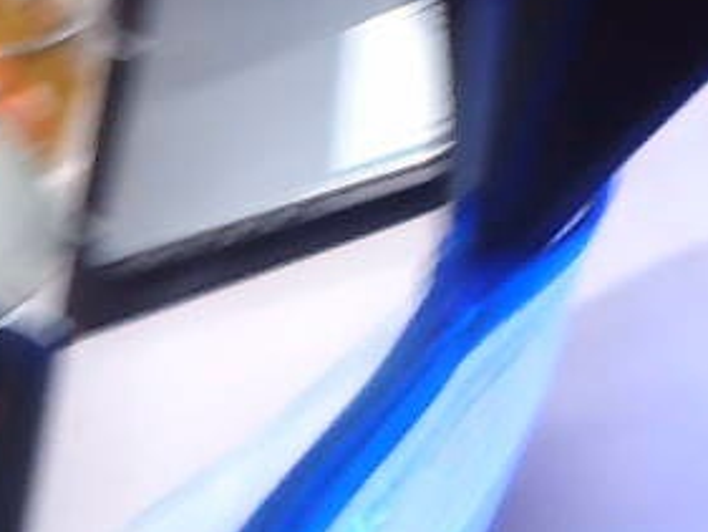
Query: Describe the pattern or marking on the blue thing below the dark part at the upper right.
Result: It has streaks running along it, from deep blue to pale, see-through-looking blue.
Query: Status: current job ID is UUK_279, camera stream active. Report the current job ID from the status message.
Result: UUK_279
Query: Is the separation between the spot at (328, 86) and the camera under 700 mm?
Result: yes
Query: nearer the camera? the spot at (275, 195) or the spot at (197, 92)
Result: Closer: the spot at (275, 195)
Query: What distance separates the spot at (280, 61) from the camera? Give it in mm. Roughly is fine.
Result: Maybe 553 mm.
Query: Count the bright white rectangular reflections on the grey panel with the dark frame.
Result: There is one bright white reflection on the grey panel.
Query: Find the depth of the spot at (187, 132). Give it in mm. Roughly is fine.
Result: The spot at (187, 132) sits about 553 mm away.
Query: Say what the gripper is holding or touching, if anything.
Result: The photo is too blurry to be sure, but the dark part at the top right seems to be touching something bright blue.
